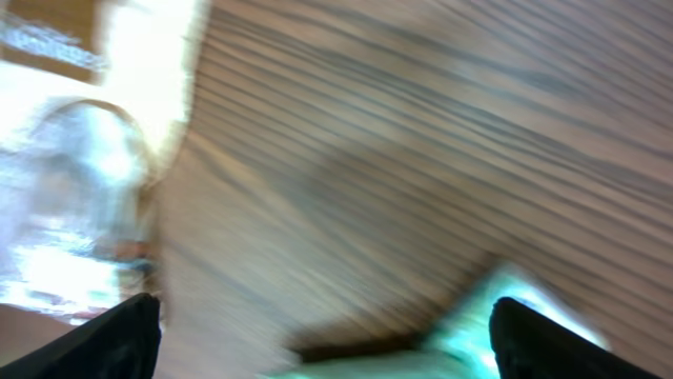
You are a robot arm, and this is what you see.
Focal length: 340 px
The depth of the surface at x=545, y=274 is 177mm.
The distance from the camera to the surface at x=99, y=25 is 182mm.
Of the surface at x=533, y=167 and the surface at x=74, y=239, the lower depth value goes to the surface at x=533, y=167.
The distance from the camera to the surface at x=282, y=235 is 206mm.
